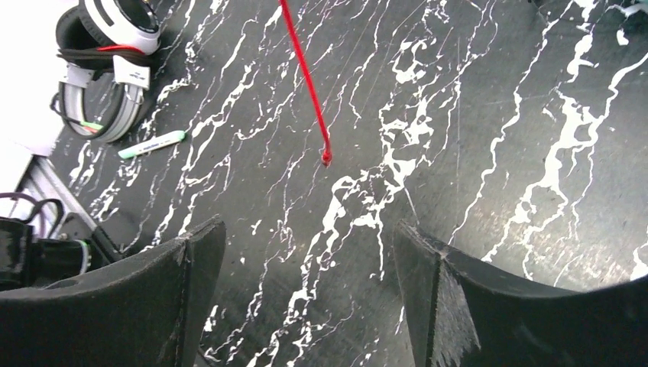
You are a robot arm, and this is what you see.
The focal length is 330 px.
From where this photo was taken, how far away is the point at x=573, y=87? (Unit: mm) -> 220mm
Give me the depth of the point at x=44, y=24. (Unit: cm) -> 54.3cm
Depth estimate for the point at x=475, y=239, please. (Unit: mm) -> 228mm
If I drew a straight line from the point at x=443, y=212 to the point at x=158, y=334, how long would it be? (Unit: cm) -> 20.4cm
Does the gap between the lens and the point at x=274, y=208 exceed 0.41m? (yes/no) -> no
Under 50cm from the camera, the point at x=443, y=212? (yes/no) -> yes
